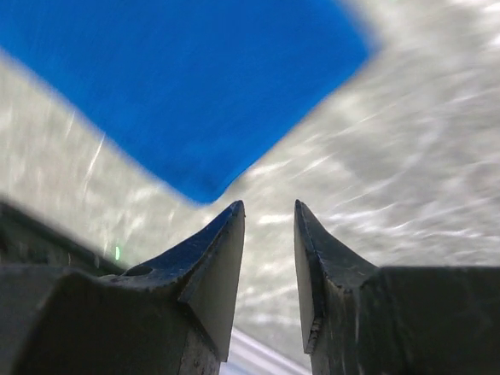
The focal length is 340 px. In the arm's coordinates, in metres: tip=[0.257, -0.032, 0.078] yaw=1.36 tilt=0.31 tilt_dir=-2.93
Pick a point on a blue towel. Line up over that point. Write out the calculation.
Blue towel: at (171, 67)
Spot straight below the gripper: (286, 136)
Offset right in the image ≈ -0.064 m
Offset up in the image ≈ 0.042 m
Image right, in the arm's axes = (cos(yaw), sin(yaw)) = (cos(1.36), sin(1.36)) = (0.209, 0.978)
Image up, in the arm's axes = (-sin(yaw), cos(yaw)) = (-0.978, 0.209)
Move = offset right * image right + offset up * image up = -0.064 * (0.209, 0.978) + 0.042 * (-0.978, 0.209) = (-0.054, -0.054) m
Goal = tip + move = (0.257, -0.032) + (-0.054, -0.054) = (0.203, -0.086) m
Length of the move = sqrt((-0.054)^2 + (-0.054)^2) = 0.076 m
Lined up before moving (within 0.02 m)? 0.076 >= 0.02, so no
